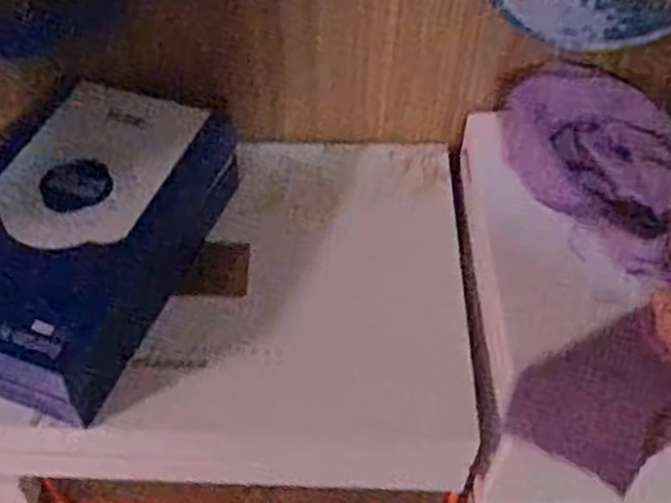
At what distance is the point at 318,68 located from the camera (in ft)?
1.802

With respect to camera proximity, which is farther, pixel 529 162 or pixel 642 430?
pixel 529 162

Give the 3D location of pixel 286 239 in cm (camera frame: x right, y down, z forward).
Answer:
(-3.3, -0.8, 54.0)

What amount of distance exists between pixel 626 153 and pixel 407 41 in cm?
15.7

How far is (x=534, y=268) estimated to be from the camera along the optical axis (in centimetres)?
49.7

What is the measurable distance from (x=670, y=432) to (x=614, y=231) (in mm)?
133

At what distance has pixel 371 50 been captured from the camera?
54.4 centimetres

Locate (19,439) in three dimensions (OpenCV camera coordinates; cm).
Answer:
(-18.7, 11.2, 45.4)

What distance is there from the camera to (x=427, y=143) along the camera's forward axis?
1.986ft

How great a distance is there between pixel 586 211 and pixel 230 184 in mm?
236

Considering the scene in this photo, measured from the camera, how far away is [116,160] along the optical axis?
1.633 ft

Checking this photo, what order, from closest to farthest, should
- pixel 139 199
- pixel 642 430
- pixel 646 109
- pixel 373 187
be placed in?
pixel 642 430 < pixel 139 199 < pixel 646 109 < pixel 373 187

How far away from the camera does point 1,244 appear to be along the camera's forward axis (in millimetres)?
455

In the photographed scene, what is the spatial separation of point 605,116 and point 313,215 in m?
0.197

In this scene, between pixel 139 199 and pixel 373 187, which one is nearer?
pixel 139 199

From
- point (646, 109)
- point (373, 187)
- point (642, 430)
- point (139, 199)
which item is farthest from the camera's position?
point (373, 187)

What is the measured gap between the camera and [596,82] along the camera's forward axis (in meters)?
0.534

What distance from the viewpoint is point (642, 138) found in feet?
1.706

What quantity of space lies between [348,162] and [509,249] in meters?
0.144

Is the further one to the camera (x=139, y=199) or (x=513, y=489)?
(x=513, y=489)

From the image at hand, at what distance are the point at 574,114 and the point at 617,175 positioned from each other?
0.048m

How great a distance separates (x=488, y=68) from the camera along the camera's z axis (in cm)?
55.8

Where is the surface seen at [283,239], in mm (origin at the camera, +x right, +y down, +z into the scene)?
(-36, -8, 539)
